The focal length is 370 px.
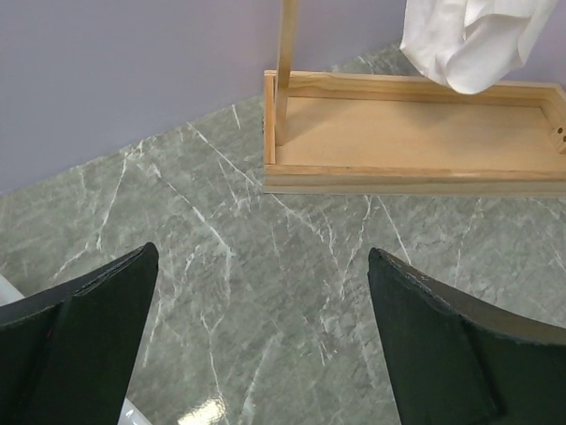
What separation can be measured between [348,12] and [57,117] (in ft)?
1.746

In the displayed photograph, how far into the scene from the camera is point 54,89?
47.8 centimetres

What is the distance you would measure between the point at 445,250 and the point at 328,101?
34.0 centimetres

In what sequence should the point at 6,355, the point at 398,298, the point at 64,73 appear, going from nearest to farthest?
the point at 6,355 → the point at 398,298 → the point at 64,73

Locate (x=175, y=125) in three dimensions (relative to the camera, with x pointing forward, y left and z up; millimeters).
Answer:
(639, 189, 152)

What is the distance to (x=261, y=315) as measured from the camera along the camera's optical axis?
1.545ft

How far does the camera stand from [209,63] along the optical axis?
58.9 centimetres

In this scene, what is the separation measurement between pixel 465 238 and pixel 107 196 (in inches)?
21.55

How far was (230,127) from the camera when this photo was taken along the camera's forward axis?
644 millimetres

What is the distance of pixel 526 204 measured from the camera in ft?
1.977

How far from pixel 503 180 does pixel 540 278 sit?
0.153 meters

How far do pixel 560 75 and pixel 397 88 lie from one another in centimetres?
31.7

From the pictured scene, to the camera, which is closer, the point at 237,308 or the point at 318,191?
the point at 237,308

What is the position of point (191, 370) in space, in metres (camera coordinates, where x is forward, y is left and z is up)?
(0.428, 0.108, -0.186)

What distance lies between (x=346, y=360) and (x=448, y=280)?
0.190m

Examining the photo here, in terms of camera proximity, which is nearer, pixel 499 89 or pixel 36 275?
pixel 36 275

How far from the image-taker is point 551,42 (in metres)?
0.685

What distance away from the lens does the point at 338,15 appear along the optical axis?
0.674m

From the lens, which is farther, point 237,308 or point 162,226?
point 162,226

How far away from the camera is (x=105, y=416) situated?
10.5cm

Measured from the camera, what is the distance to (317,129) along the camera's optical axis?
25.55 inches

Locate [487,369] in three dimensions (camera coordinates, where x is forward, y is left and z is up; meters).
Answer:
(0.066, -0.037, -0.028)

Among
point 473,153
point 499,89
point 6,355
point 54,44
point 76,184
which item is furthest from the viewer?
point 499,89
